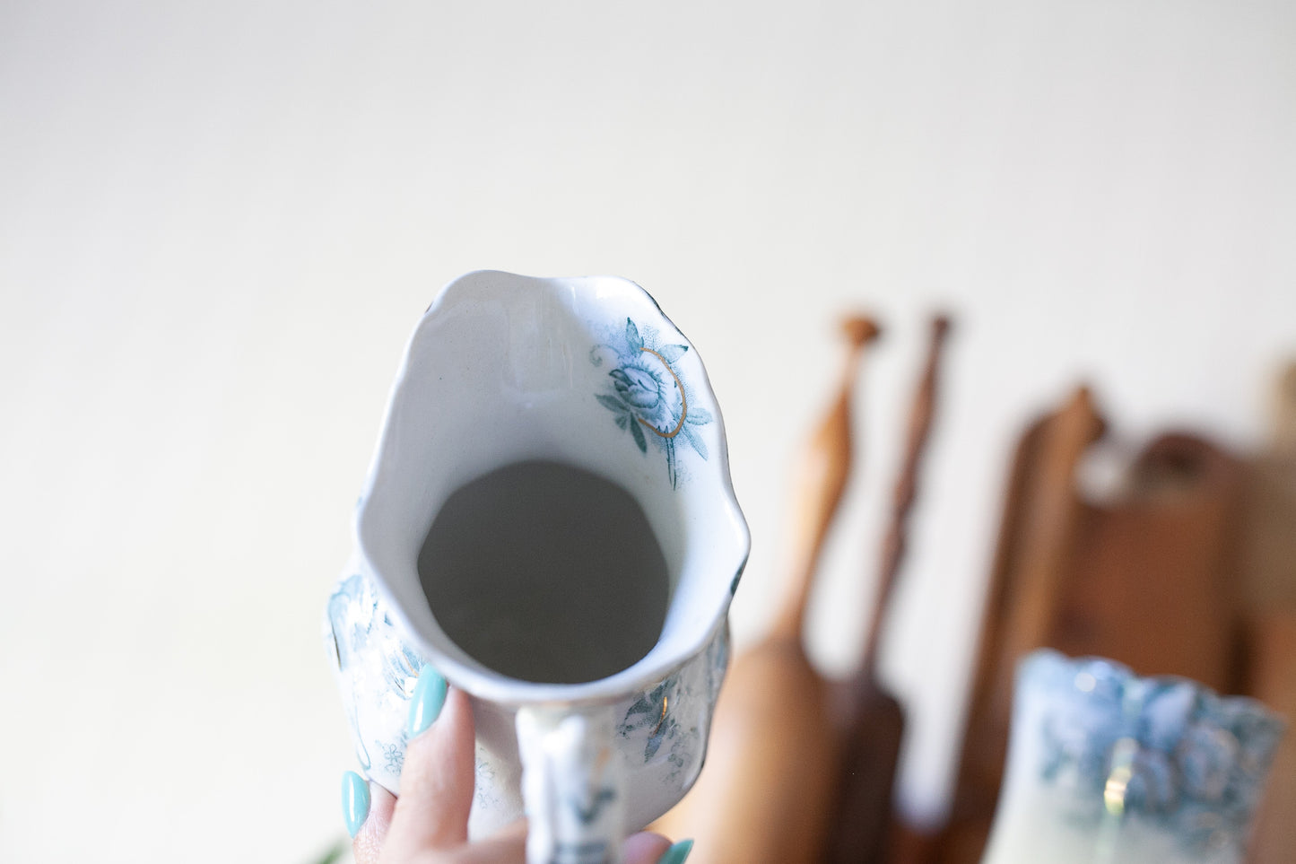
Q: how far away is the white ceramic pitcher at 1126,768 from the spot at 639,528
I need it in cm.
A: 22.4 centimetres
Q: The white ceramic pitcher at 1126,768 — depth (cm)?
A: 42.8 centimetres
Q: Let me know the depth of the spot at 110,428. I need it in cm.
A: 57.8 centimetres
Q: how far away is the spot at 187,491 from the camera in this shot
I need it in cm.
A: 58.2 centimetres
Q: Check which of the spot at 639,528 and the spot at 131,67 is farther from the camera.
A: the spot at 131,67
